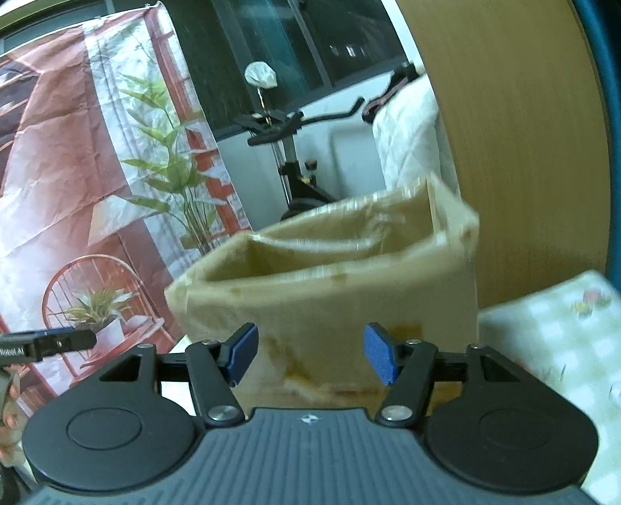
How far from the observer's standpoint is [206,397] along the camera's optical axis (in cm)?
6.1

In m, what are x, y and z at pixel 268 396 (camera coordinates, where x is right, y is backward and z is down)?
(-0.047, -0.300, 0.161)

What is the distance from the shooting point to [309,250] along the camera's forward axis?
416mm

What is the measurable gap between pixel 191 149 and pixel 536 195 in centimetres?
109.6

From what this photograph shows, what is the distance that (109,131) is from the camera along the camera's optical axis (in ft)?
2.618

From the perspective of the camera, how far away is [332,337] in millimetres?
227

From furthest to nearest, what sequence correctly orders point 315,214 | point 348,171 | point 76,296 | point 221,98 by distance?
point 221,98, point 348,171, point 76,296, point 315,214

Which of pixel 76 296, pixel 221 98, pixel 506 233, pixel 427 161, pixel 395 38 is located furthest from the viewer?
pixel 221 98

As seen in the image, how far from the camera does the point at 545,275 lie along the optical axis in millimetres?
456

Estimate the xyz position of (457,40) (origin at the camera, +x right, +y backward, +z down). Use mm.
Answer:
(250, -358, -362)

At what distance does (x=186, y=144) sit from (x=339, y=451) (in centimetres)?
116.2

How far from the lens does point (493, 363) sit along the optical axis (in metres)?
0.072

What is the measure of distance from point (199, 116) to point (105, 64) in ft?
1.543

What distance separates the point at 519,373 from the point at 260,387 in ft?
0.929

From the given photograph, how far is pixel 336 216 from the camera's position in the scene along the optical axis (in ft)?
1.306

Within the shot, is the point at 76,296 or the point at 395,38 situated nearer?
the point at 76,296

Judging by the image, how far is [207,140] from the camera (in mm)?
1057

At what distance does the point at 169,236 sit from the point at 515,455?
110.6 centimetres

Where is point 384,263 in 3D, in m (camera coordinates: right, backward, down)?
(0.048, -0.188, 0.007)

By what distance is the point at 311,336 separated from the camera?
0.765ft

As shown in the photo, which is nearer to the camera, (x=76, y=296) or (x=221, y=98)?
(x=76, y=296)

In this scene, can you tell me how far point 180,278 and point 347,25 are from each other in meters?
1.443
